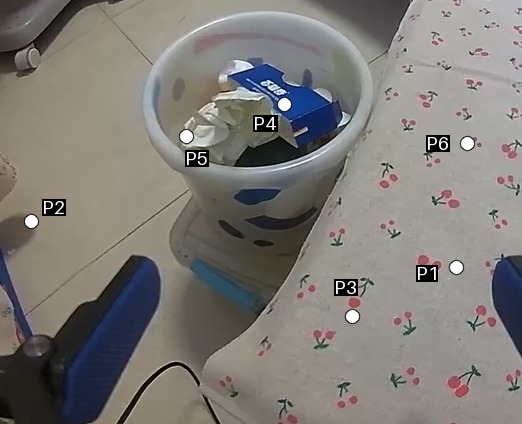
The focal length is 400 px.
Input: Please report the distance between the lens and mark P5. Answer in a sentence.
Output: Judging by eye, mark P5 is 27.6cm from the camera.
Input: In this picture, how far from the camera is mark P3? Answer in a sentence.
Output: In this image, the depth of mark P3 is roughly 20.5cm.
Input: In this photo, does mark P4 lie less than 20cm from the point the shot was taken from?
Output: Nope.
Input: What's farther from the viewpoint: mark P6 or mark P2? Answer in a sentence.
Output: Of mark P6 and mark P2, the one sitting further away is mark P2.
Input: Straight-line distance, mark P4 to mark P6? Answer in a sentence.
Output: Taking depth into account, mark P4 and mark P6 are 14.9cm apart.
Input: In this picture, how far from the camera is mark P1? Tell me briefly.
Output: The z-distance from the camera to mark P1 is 20.2cm.
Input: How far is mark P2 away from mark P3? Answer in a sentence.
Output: In the real scene, mark P2 and mark P3 are separated by 63.8cm, point to point.
